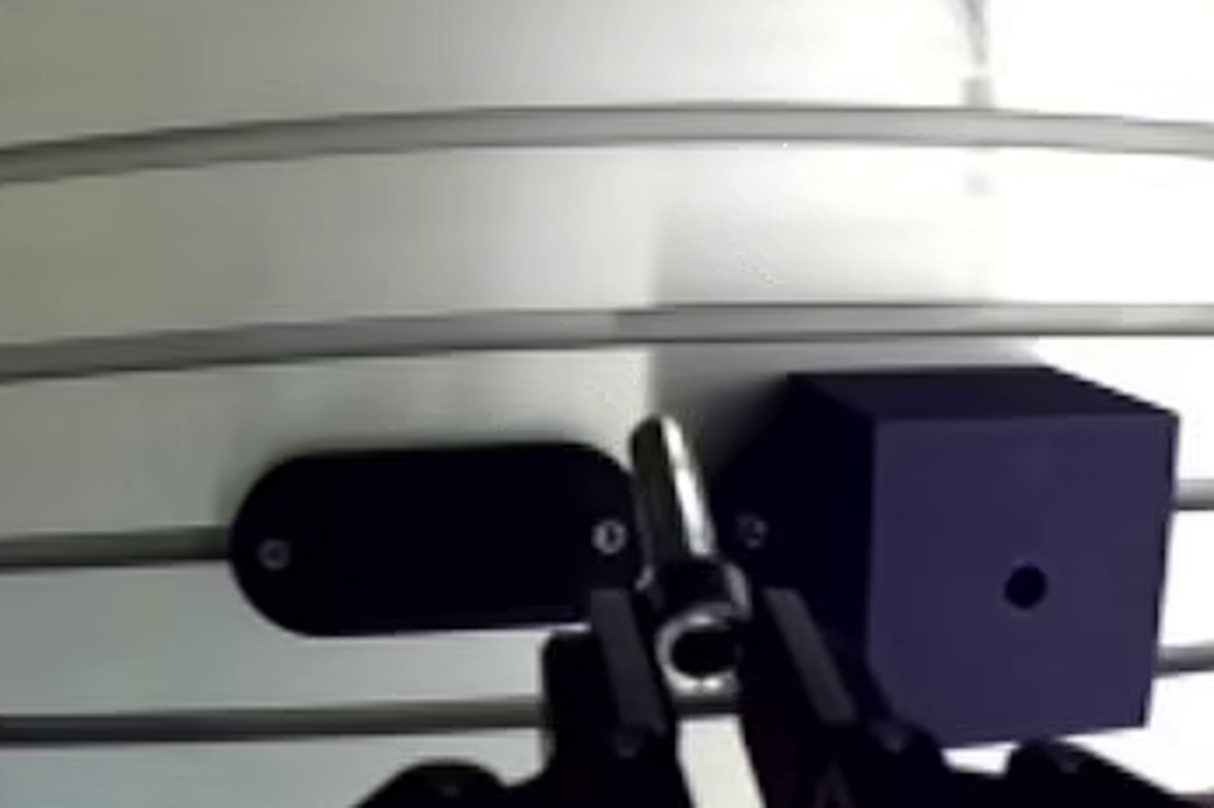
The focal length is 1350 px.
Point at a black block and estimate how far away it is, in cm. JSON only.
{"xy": [942, 494], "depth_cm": 26.6}
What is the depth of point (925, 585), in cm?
27.0
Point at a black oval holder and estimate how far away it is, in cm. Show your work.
Position in the image: (397, 540)
Endpoints: (427, 450), (436, 632)
Size in pixels = √((436 - 427)² + (632 - 450)²) = 182 px
Real size ≈ 4.4 cm
Depth = focal length × real size / size in pixels = 1350 × 4.4 / 182 = 32.6 cm
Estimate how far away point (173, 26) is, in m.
0.304
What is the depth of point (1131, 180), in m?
0.317
